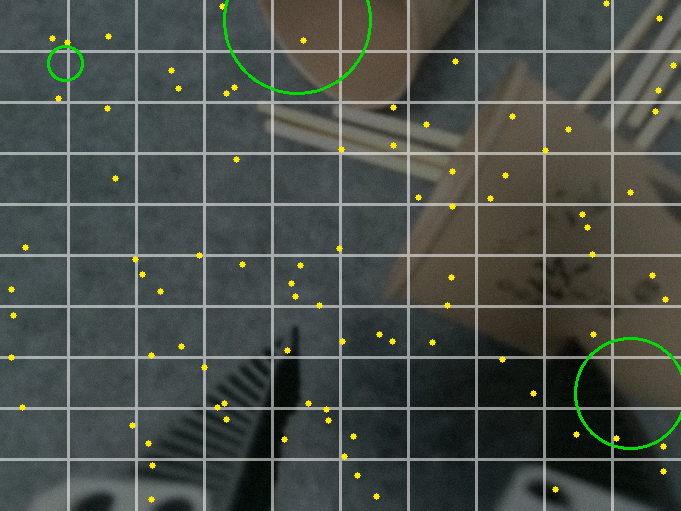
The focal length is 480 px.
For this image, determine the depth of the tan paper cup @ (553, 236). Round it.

9 centimeters

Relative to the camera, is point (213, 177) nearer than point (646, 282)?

no

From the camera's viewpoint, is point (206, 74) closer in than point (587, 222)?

no

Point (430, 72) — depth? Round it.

18 centimeters

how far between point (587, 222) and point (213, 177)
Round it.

13 centimeters

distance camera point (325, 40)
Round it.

18 centimeters

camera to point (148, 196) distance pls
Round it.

17 centimeters

